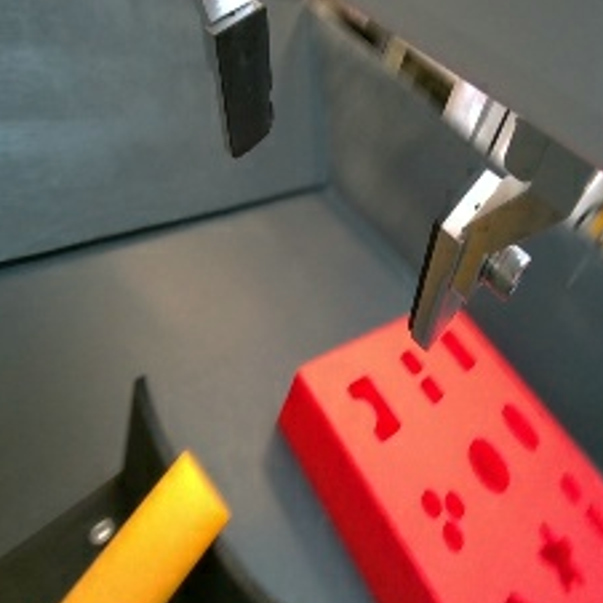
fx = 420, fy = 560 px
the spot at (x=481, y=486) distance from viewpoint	311 millimeters
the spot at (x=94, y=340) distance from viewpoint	321 millimeters
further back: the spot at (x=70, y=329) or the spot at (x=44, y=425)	the spot at (x=70, y=329)
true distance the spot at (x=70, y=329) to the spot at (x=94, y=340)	18 millimeters
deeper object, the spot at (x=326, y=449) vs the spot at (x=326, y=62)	the spot at (x=326, y=62)
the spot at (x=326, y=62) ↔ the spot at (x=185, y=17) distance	223 millimeters
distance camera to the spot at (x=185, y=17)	456 millimeters
